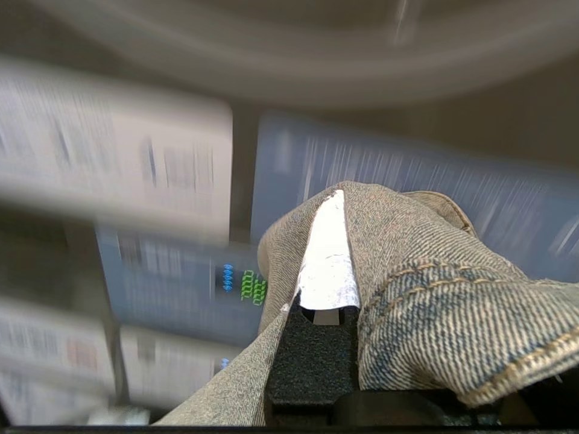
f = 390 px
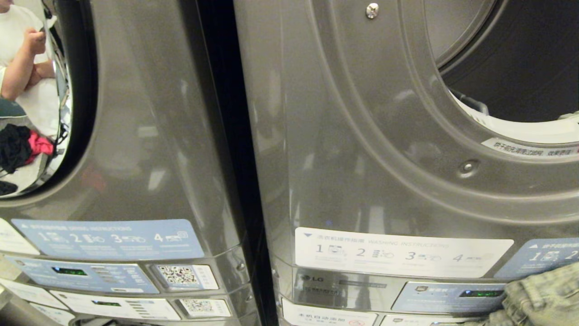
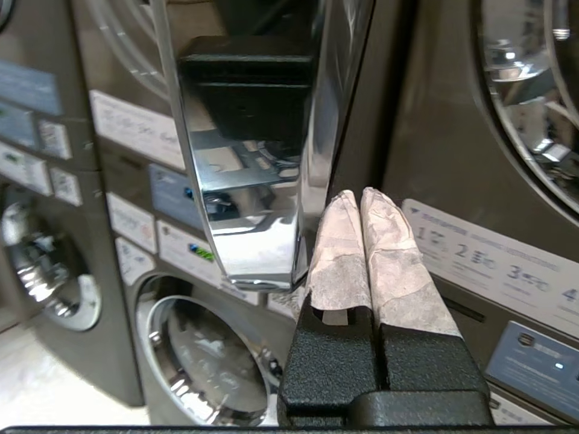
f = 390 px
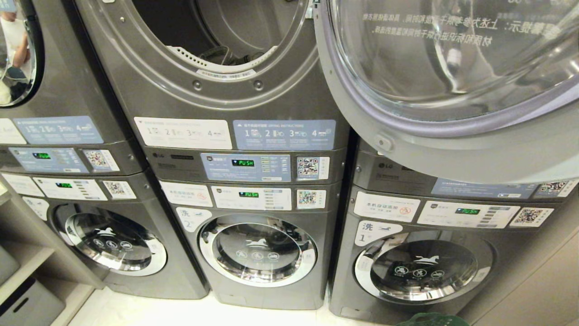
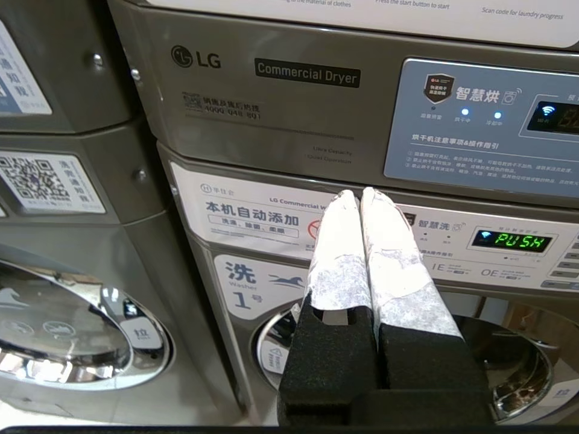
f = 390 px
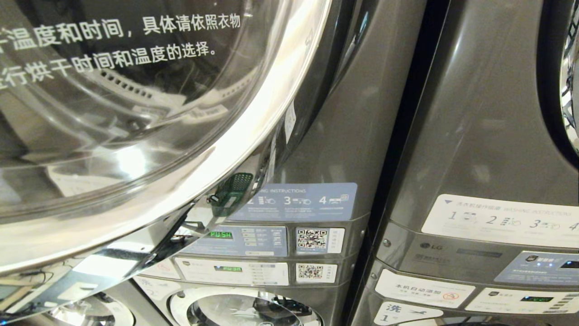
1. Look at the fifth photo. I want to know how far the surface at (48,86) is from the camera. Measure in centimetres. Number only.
36.5
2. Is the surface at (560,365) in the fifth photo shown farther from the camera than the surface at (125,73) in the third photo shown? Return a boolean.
false
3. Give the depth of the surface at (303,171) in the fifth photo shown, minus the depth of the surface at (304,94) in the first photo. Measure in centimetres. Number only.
11.6
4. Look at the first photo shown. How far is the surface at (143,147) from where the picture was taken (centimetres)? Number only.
26.7
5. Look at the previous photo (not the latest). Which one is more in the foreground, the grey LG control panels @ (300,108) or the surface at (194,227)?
grey LG control panels @ (300,108)
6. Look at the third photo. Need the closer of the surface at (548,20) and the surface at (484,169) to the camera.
surface at (548,20)
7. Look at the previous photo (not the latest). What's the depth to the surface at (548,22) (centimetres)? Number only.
21.8
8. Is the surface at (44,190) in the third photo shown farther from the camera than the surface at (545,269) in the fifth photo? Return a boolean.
true
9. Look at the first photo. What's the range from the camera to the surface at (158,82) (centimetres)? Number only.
24.0
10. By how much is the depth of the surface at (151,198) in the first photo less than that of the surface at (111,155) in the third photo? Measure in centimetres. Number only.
60.1
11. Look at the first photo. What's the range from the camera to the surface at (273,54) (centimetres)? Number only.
22.0
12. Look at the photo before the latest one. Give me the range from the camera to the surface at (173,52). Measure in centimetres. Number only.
29.5
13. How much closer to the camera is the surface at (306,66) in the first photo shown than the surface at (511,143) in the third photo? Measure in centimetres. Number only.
18.9
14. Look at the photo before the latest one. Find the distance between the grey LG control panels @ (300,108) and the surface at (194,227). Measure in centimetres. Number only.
21.9
